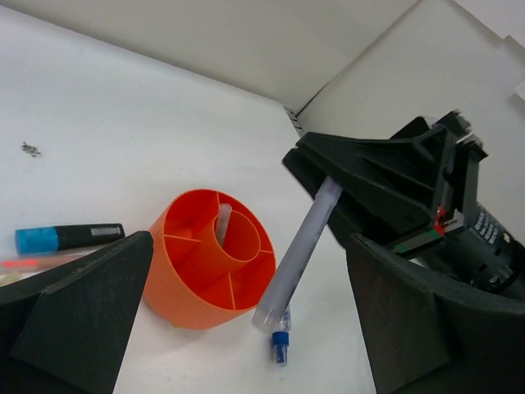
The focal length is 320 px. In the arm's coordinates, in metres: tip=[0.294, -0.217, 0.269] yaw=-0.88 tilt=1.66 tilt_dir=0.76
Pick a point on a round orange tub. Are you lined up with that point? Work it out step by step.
Round orange tub: pixel (176, 283)
Spot straight below the gripper: (80, 374)
Gap right in the picture ≈ 0.035 m
Gap up in the picture ≈ 0.064 m
Picture right, in the arm's axes = (cos(yaw), sin(yaw)) = (cos(-0.88), sin(-0.88)) = (0.637, -0.771)
Picture up, in the arm's axes = (-sin(yaw), cos(yaw)) = (0.771, 0.637)
Move = gap right × picture right + gap up × picture up = 0.035 × (0.637, -0.771) + 0.064 × (0.771, 0.637) = (0.072, 0.014) m
Goal = tip + move = (0.294, -0.217) + (0.072, 0.014) = (0.366, -0.203) m
Distance to move = √(0.072² + 0.014²) = 0.073 m
Lined up (within 0.02 m)? 0.073 ≥ 0.02, so no
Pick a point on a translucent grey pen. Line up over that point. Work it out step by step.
Translucent grey pen: pixel (295, 249)
Spot straight below the gripper: (80, 374)
Gap right in the picture ≈ 0.021 m
Gap up in the picture ≈ -0.003 m
Picture right, in the arm's axes = (cos(yaw), sin(yaw)) = (cos(-0.88), sin(-0.88)) = (0.637, -0.771)
Picture up, in the arm's axes = (-sin(yaw), cos(yaw)) = (0.771, 0.637)
Move = gap right × picture right + gap up × picture up = 0.021 × (0.637, -0.771) + (-0.003) × (0.771, 0.637) = (0.011, -0.018) m
Goal = tip + move = (0.294, -0.217) + (0.011, -0.018) = (0.305, -0.235) m
Distance to move = √(0.011² + (-0.018)²) = 0.021 m
Lined up to begin with (within 0.02 m)? 0.021 ≥ 0.02, so no
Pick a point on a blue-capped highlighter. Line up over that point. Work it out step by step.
Blue-capped highlighter: pixel (67, 238)
Spot straight below the gripper: (80, 374)
Gap right in the picture ≈ -0.064 m
Gap up in the picture ≈ 0.111 m
Picture right, in the arm's axes = (cos(yaw), sin(yaw)) = (cos(-0.88), sin(-0.88)) = (0.637, -0.771)
Picture up, in the arm's axes = (-sin(yaw), cos(yaw)) = (0.771, 0.637)
Move = gap right × picture right + gap up × picture up = -0.064 × (0.637, -0.771) + 0.111 × (0.771, 0.637) = (0.045, 0.120) m
Goal = tip + move = (0.294, -0.217) + (0.045, 0.120) = (0.339, -0.097) m
Distance to move = √(0.045² + 0.120²) = 0.128 m
Lined up to begin with (within 0.02 m)? 0.128 ≥ 0.02, so no
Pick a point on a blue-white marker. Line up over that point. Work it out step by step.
Blue-white marker: pixel (280, 345)
Spot straight below the gripper: (80, 374)
Gap right in the picture ≈ 0.222 m
Gap up in the picture ≈ 0.075 m
Picture right, in the arm's axes = (cos(yaw), sin(yaw)) = (cos(-0.88), sin(-0.88)) = (0.637, -0.771)
Picture up, in the arm's axes = (-sin(yaw), cos(yaw)) = (0.771, 0.637)
Move = gap right × picture right + gap up × picture up = 0.222 × (0.637, -0.771) + 0.075 × (0.771, 0.637) = (0.199, -0.123) m
Goal = tip + move = (0.294, -0.217) + (0.199, -0.123) = (0.493, -0.340) m
Distance to move = √(0.199² + (-0.123)²) = 0.234 m
Lined up to begin with (within 0.02 m)? 0.234 ≥ 0.02, so no
